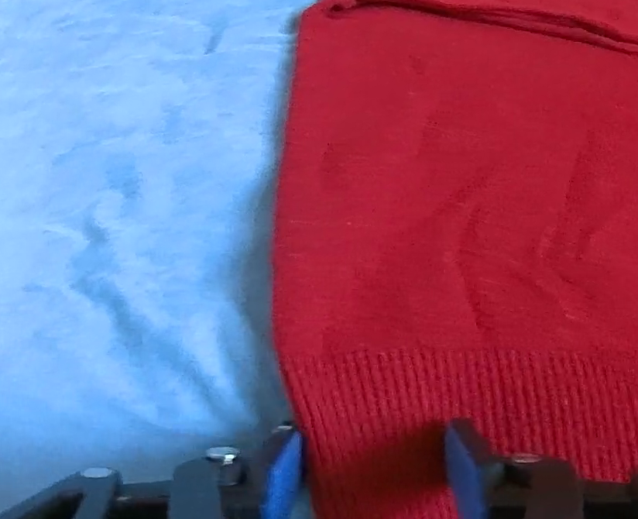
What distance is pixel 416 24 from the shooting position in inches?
13.63

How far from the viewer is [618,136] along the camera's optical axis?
0.265 meters

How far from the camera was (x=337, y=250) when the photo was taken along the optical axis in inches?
7.65

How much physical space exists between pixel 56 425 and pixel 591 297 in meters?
0.177

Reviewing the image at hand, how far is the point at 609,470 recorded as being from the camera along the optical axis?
136 millimetres

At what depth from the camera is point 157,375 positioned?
0.536 ft

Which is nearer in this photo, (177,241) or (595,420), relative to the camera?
(595,420)

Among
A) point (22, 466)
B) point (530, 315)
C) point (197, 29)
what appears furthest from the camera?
point (197, 29)

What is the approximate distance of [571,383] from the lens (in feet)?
0.505

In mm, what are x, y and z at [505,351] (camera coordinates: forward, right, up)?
(163, 55, -27)

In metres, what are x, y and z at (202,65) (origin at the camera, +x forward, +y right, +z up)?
(0.295, -0.064, 0.104)

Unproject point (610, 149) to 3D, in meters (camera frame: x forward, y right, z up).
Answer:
(0.255, 0.142, 0.057)

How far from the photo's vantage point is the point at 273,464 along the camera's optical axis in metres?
0.110

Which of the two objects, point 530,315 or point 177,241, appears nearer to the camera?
point 530,315

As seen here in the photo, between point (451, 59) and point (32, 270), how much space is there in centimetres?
24.6

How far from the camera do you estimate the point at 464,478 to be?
10.9 centimetres

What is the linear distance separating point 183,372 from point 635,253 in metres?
0.171

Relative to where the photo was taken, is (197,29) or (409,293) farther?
(197,29)

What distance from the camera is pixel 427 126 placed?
258 mm

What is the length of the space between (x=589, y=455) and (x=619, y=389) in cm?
2.5

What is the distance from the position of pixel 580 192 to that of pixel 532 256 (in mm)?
54

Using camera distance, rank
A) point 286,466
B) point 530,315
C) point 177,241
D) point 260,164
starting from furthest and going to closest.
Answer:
1. point 260,164
2. point 177,241
3. point 530,315
4. point 286,466

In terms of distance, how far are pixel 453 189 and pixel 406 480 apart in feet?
0.409
